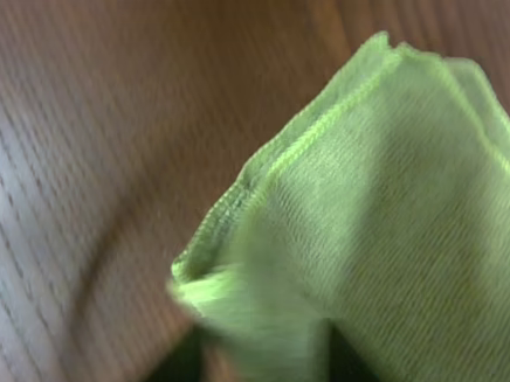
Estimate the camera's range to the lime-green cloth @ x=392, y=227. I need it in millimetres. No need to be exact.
The scene depth at the lime-green cloth is 154 mm.
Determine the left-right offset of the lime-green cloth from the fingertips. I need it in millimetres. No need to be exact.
The horizontal offset in the image from the tool tip to the lime-green cloth is 52 mm to the right.
